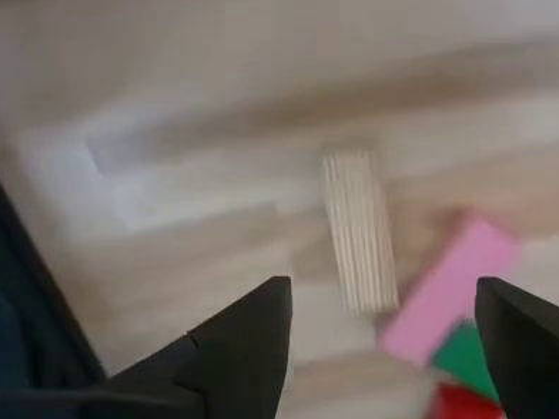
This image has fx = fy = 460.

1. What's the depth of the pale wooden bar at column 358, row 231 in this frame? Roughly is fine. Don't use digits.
Two hundred millimetres.
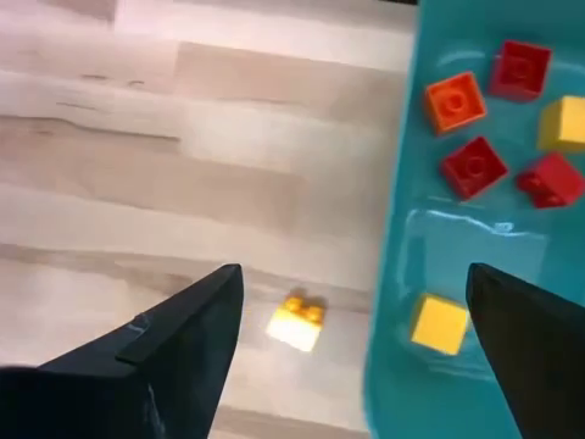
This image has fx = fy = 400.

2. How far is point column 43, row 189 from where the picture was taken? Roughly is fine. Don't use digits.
Three hundred twenty-two millimetres.
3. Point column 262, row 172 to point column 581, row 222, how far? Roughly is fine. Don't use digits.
Two hundred thirty-three millimetres.
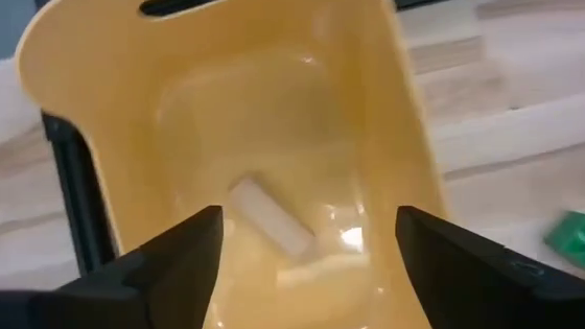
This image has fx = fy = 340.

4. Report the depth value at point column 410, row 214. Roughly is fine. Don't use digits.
Ninety-nine millimetres.
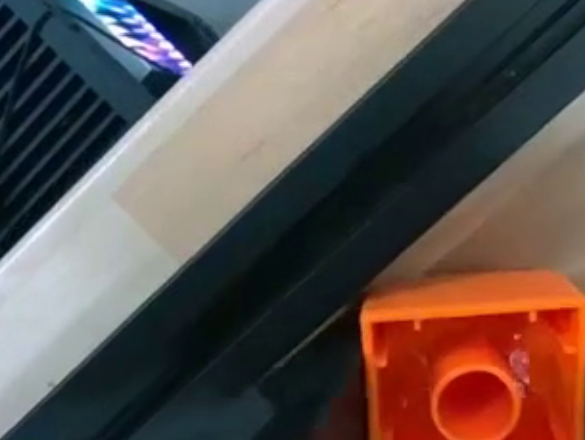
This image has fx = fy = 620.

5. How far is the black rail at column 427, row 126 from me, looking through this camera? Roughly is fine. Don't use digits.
Eighty-nine millimetres.
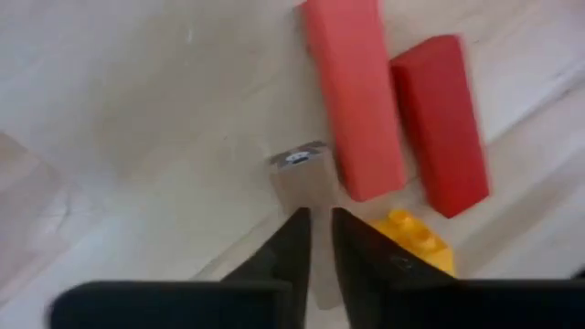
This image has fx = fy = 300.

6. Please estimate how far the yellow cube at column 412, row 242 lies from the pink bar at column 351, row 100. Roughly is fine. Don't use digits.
Sixty-two millimetres.
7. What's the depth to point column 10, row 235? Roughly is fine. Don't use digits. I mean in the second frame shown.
Three hundred twenty-four millimetres.
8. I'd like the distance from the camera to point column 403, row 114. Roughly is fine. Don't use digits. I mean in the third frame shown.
One hundred sixty-nine millimetres.
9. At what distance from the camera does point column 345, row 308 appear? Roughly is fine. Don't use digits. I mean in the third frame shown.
Two hundred seventy-five millimetres.
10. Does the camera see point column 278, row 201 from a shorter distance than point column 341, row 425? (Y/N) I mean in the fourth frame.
N.
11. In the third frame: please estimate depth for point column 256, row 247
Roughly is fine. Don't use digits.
Two hundred seventy-five millimetres.
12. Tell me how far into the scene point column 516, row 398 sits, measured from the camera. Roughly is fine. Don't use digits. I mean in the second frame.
Eighty-two millimetres.
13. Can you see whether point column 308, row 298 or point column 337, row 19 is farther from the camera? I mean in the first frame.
Point column 308, row 298.
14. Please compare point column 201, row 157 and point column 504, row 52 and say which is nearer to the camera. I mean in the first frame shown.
Point column 504, row 52.
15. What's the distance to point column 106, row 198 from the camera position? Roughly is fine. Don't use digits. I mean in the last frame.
One hundred seven millimetres.
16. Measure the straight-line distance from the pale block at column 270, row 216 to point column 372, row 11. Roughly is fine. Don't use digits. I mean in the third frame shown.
One hundred sixty-four millimetres.
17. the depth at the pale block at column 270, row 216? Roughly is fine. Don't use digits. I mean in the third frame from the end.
Two hundred sixty-six millimetres.
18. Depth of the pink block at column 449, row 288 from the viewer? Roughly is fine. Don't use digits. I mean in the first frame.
One hundred ninety-nine millimetres.
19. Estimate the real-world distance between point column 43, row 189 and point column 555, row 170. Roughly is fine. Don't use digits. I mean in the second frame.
Three hundred sixty-nine millimetres.
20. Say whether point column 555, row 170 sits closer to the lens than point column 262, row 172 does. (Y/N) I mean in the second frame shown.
Y.
